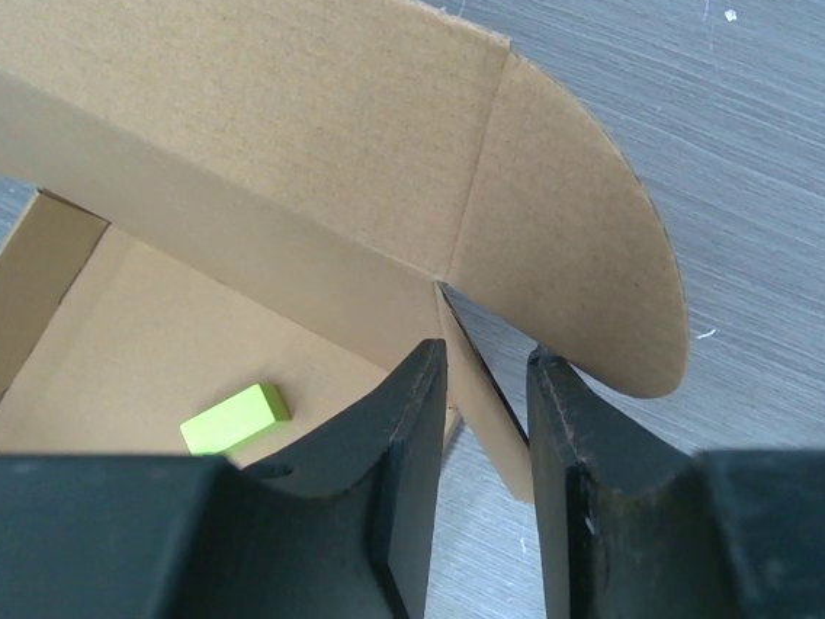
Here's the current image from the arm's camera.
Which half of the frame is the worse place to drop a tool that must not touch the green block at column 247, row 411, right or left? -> left
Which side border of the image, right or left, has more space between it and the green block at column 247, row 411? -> right
